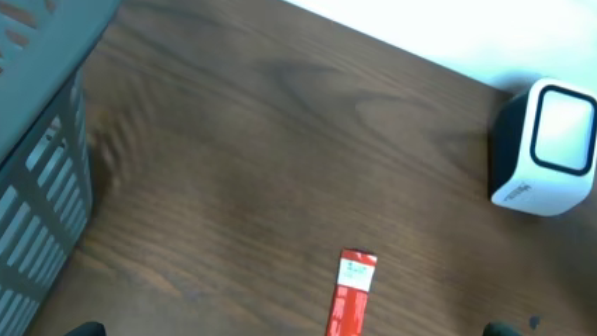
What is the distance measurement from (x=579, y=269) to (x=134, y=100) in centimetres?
50.2

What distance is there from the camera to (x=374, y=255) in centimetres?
44.1

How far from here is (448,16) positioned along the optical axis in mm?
505

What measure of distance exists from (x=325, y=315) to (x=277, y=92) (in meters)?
0.233

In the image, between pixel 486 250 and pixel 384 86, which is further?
pixel 384 86

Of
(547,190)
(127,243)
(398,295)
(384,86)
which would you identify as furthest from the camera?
(384,86)

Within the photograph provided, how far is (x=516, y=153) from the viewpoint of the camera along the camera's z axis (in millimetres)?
463

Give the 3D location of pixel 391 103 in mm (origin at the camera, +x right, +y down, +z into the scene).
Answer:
(104, -73, 520)

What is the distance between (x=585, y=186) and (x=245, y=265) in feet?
1.145

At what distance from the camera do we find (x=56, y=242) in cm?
31.6

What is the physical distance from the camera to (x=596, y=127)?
47.1 cm

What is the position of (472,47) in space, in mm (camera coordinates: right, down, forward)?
(200, -139, 532)

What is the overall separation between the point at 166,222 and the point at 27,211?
0.179 metres

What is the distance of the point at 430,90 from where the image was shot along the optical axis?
1.779 ft

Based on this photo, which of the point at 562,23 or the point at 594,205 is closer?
the point at 562,23

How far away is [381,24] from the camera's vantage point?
0.538 meters

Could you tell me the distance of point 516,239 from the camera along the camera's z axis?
19.31 inches

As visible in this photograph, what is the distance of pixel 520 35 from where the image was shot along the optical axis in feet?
1.650

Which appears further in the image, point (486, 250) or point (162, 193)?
point (486, 250)

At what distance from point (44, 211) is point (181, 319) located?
0.541ft

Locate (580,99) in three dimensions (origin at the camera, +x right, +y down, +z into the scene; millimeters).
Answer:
(290, -70, 472)

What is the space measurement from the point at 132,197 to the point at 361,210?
8.63 inches

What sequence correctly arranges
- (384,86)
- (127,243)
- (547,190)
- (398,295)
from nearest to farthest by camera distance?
(127,243) → (398,295) → (547,190) → (384,86)
